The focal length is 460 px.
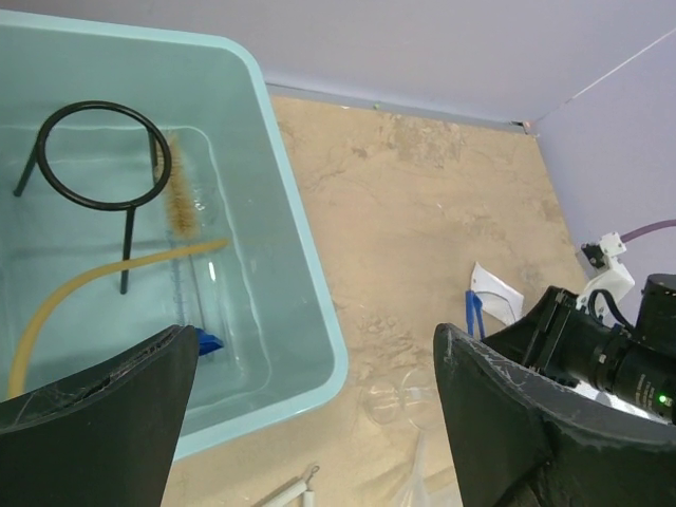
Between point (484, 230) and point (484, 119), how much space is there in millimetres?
222

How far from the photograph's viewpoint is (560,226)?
2.509 feet

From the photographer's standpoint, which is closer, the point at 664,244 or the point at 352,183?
the point at 352,183

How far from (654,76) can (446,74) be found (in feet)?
1.081

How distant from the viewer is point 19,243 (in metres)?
0.366

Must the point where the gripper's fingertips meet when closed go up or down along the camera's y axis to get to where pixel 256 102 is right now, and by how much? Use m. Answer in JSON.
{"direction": "up", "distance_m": 0.145}

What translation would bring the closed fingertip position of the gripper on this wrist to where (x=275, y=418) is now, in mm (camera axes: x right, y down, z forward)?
(-31, 76, 131)

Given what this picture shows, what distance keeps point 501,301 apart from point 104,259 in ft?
1.621

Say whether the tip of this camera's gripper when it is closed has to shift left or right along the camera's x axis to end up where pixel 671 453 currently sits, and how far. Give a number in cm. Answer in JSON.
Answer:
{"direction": "right", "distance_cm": 4.1}

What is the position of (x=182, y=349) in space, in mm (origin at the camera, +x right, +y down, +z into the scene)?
(-45, 28, 131)

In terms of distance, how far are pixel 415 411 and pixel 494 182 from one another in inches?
15.44

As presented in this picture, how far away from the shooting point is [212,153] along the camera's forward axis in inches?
17.35

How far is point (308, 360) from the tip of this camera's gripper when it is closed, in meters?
0.202

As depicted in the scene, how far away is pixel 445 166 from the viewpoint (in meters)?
0.667

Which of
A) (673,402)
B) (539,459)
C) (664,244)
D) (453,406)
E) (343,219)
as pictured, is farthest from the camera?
(664,244)

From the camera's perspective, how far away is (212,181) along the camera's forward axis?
0.439 m

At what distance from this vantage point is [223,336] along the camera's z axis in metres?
0.419

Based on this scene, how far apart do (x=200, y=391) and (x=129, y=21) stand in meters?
0.348

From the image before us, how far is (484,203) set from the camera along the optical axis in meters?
0.684

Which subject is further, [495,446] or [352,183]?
[352,183]

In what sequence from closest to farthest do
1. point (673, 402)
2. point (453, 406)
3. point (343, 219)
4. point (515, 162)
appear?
point (453, 406), point (673, 402), point (343, 219), point (515, 162)

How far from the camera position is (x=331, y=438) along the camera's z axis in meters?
0.446

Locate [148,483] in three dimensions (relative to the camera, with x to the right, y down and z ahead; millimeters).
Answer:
(-46, 56, 108)

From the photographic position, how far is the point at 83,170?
409mm

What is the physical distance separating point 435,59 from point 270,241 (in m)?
0.377

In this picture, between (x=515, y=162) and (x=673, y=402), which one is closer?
(x=673, y=402)

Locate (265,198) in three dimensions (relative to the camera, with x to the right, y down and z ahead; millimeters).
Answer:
(-59, -45, 367)
